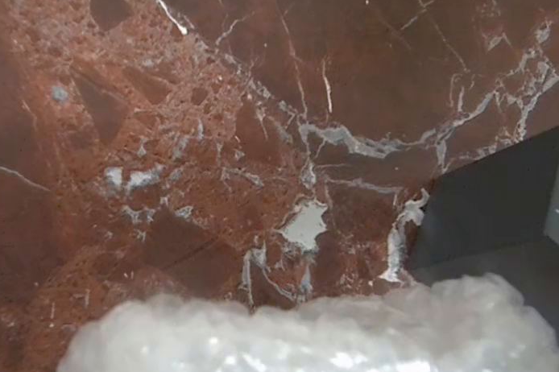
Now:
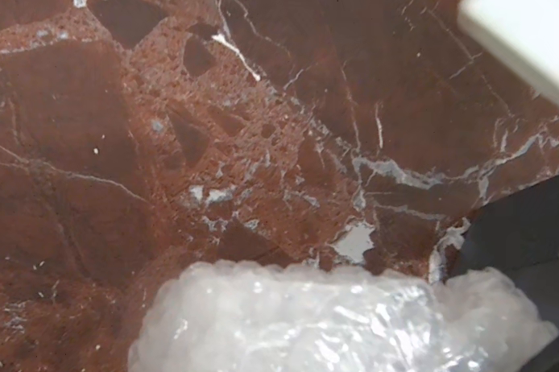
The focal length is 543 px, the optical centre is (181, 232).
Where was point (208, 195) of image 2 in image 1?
[129, 179]
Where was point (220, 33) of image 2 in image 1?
out of view
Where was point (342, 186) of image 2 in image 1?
[289, 159]
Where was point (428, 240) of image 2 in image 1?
[386, 217]
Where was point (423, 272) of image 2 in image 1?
[382, 255]
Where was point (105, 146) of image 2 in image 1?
out of view
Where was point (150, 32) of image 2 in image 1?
out of view
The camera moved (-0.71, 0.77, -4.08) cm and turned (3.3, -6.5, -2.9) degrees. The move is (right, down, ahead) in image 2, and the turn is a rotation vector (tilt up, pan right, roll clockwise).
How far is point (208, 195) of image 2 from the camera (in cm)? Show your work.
Match in image 1: (129, 179)
Lens distortion: small
Without the rotation = (129, 179) rotated by (-3.3, 6.5, 2.9) degrees = (193, 210)
Disparity in x = 193 - 208 = -15 px
Pixels from centre = 193 - 181 = 12 px
Depth = (focal length × move right - pixels from centre × move ahead) / disparity = (543 × (-0.71) - 12 × (-4.08)) / (-15) = (-385.53 - (-48.96)) / (-15) = -336.57 / (-15) = 22.4 cm
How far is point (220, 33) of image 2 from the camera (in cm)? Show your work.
Match in image 1: out of view, so can't triangulate
Depth ≈ 23.7 cm
